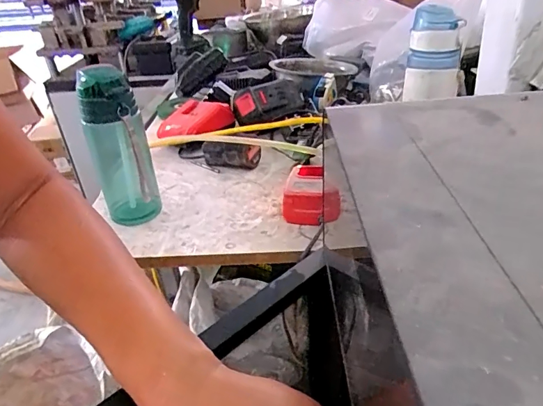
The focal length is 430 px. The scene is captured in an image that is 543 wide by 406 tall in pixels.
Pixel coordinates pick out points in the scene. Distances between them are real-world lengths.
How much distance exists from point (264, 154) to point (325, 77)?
0.758ft

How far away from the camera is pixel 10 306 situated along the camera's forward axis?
164.4 cm

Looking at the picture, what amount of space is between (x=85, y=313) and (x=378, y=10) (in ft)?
3.214

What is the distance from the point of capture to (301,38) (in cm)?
115.9

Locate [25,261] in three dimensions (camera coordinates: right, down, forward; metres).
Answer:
(-0.178, 0.043, 0.310)

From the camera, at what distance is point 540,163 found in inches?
8.78

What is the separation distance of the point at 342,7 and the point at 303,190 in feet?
2.404

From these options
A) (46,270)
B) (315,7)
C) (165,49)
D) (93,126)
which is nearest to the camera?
(46,270)

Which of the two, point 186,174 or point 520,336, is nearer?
point 520,336

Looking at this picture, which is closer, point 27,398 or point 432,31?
point 432,31

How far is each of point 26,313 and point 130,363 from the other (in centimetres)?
162.3

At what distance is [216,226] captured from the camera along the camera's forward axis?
1.807ft

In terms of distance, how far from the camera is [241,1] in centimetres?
183.6

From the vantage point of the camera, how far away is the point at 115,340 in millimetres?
273

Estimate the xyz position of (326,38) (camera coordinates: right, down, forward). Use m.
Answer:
(0.141, -0.424, 1.103)

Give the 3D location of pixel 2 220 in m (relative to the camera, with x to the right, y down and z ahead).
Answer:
(-0.197, 0.013, 0.314)

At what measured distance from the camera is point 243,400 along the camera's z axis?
0.839 ft

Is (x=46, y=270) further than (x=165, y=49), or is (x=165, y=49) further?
(x=165, y=49)

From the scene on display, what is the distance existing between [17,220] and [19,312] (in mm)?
1570

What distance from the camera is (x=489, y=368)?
0.124 meters

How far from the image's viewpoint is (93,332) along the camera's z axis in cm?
28.1

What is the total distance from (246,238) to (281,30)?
91.4 centimetres

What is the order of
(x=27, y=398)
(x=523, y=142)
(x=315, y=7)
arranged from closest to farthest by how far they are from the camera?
(x=523, y=142) < (x=27, y=398) < (x=315, y=7)
